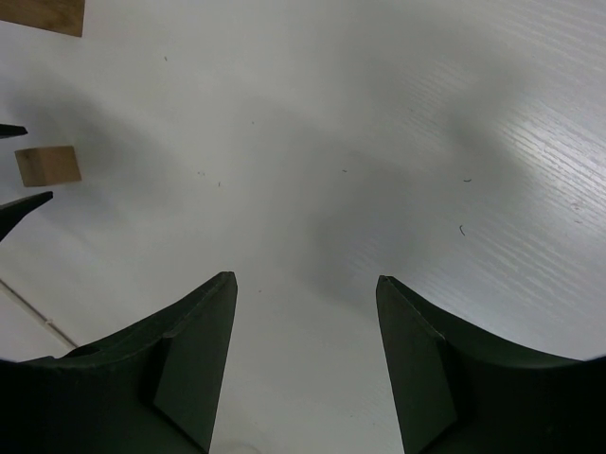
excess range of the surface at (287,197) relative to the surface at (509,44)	0.068 metres
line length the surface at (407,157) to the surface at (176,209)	0.174 metres
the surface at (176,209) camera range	0.281 metres
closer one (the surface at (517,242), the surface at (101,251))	the surface at (517,242)
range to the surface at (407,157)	0.206 metres
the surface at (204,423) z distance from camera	0.110 metres
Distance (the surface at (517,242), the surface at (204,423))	0.173 metres
